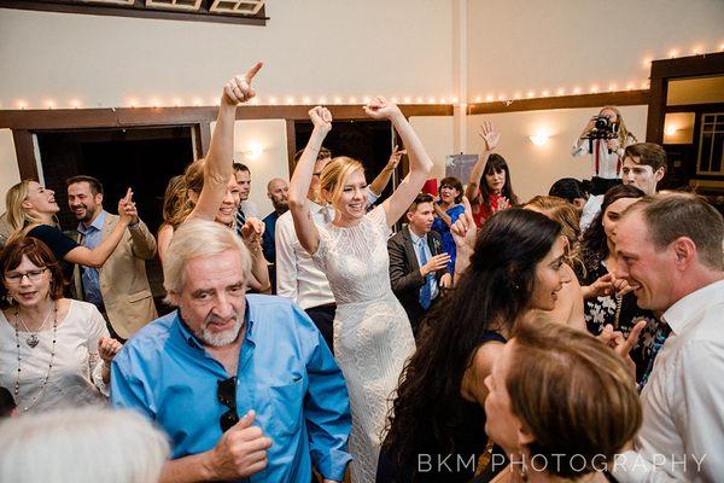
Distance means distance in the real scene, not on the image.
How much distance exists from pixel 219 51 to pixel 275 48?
2.42 ft

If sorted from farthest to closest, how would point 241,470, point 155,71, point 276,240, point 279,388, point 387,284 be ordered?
point 155,71
point 276,240
point 387,284
point 279,388
point 241,470

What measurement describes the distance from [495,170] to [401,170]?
274 centimetres

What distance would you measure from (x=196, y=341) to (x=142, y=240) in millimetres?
2035

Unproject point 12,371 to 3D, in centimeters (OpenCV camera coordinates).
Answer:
(-145, 54, 193)

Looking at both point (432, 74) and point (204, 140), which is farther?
point (432, 74)

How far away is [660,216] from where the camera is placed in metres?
1.43

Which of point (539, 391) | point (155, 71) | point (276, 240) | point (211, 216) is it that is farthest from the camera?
point (155, 71)

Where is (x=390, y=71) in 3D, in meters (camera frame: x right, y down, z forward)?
(0.42, -2.50, 6.85)

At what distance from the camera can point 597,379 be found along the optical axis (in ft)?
2.69

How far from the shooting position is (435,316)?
158cm

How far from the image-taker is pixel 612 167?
453cm

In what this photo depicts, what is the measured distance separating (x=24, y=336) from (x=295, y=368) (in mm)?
1294

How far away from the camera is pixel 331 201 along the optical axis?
8.29 ft

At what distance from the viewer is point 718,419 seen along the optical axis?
1.09m

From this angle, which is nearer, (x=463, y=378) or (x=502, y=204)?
(x=463, y=378)

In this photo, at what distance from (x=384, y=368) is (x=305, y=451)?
87cm

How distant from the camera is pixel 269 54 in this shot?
5.96 meters

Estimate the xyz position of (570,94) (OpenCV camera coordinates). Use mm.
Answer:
(2811, -1980, 6285)

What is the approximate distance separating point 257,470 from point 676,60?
19.9 feet

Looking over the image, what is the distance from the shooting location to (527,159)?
273 inches

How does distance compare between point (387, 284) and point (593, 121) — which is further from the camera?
point (593, 121)

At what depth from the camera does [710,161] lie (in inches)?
289
